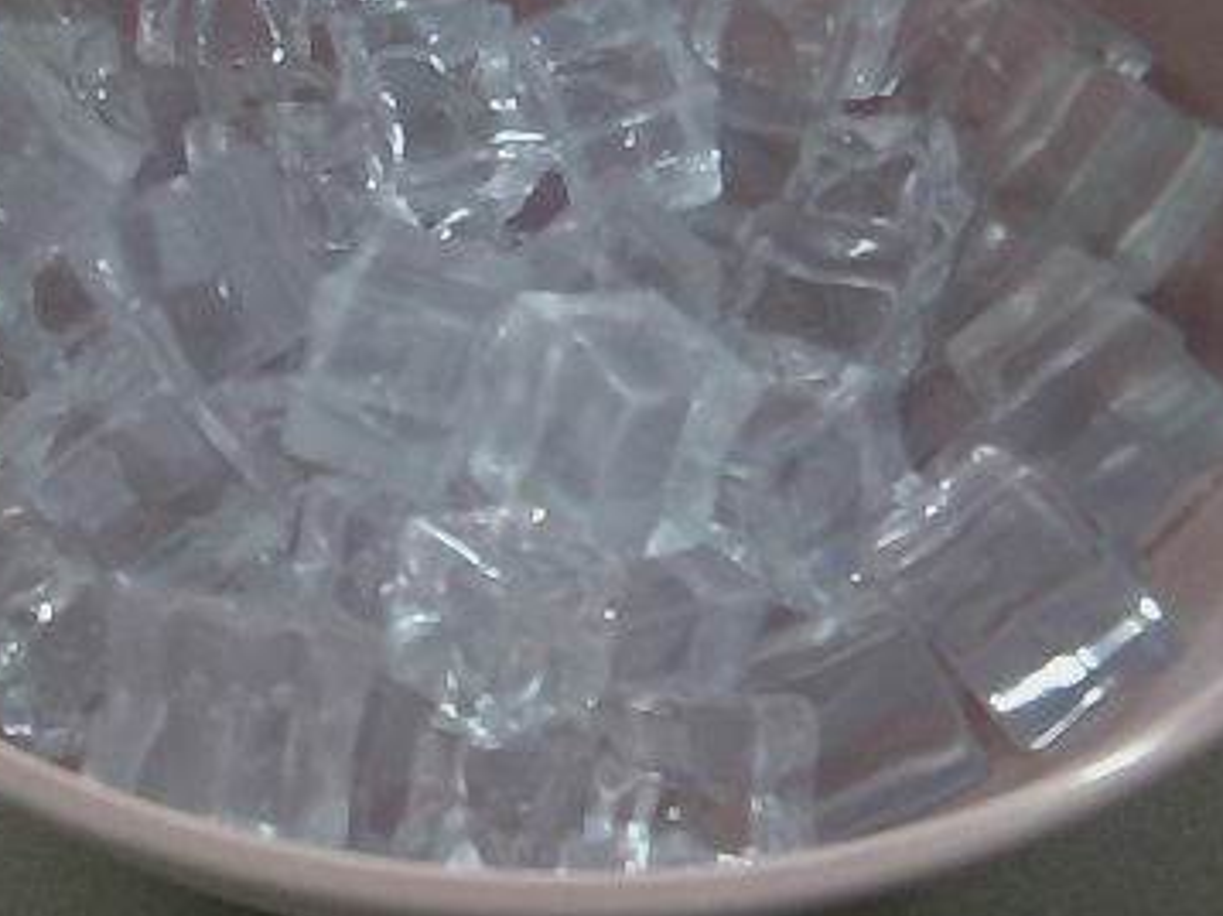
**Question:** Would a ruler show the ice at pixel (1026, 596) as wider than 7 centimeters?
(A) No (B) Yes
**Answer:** (A)

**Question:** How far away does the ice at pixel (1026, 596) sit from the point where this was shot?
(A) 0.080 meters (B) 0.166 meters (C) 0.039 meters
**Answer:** (B)

